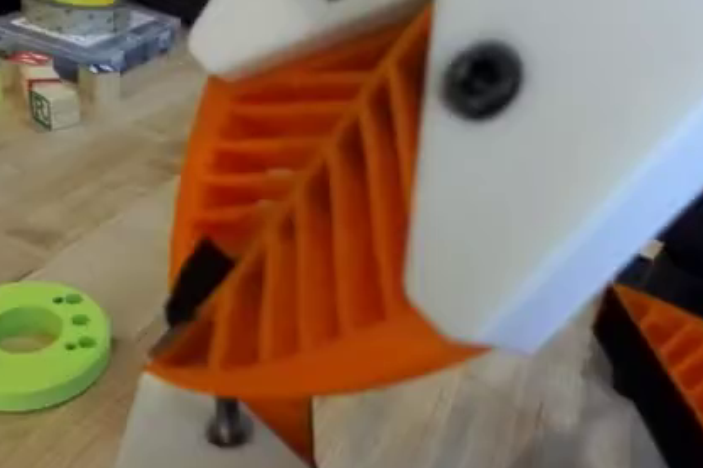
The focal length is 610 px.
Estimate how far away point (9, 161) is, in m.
0.504
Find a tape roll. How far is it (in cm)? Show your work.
Location: (73, 5)
Edges: (22, 7), (125, 7)
Apparent span = 125 - 22 = 103 px
Physical span: about 10.6 cm
Depth = focal length * physical span / apparent span = 610 * 10.6 / 103 = 62.8 cm
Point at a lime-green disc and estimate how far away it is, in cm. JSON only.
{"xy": [21, 342], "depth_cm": 35.4}
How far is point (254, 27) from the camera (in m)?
0.131
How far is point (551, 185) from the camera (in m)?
0.085
